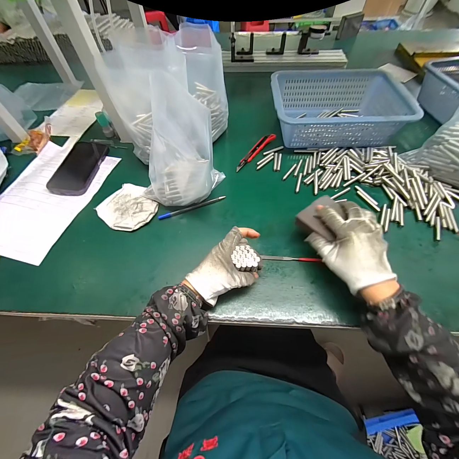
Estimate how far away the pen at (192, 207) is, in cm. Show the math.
Edges: (158, 218), (225, 197)
Real span across the view ≈ 14.6 cm
Span in the image = sqrt((225 - 158)^2 + (218 - 197)^2) = 70 px
Focal length ≈ 220 px
Depth = focal length * real span / span in the image = 220 * 14.6 / 70 = 45.9 cm
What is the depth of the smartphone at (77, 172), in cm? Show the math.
Edges: (97, 142), (60, 195)
Real span across the view ≈ 15.3 cm
Span in the image = sqrt((97 - 60)^2 + (195 - 142)^2) = 65 px
Depth = focal length * real span / span in the image = 220 * 15.3 / 65 = 51.8 cm
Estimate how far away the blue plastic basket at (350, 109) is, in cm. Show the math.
Edges: (275, 111), (421, 107)
Real span across the view ≈ 36.6 cm
Span in the image = sqrt((421 - 275)^2 + (111 - 107)^2) = 146 px
Depth = focal length * real span / span in the image = 220 * 36.6 / 146 = 55.2 cm
